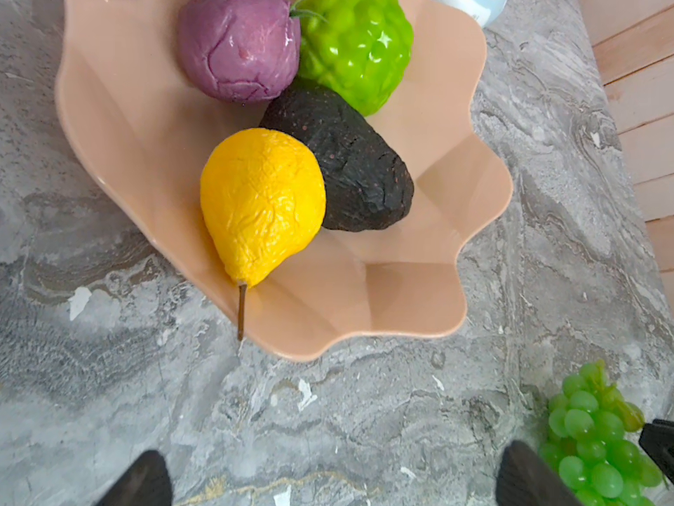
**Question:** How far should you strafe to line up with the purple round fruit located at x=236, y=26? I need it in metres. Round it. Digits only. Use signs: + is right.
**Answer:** -0.04

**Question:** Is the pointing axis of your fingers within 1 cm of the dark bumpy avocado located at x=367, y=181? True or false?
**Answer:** false

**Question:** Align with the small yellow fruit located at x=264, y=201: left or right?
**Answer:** left

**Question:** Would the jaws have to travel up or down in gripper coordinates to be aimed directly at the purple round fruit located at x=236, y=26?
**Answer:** up

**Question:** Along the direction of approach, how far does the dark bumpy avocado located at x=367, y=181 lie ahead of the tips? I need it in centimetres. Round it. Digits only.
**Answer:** 15

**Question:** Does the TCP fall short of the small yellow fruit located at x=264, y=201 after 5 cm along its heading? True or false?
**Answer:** true

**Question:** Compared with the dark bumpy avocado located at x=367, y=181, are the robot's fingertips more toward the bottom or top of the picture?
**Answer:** bottom

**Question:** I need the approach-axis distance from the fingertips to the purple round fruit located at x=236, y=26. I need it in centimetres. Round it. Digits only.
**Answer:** 15

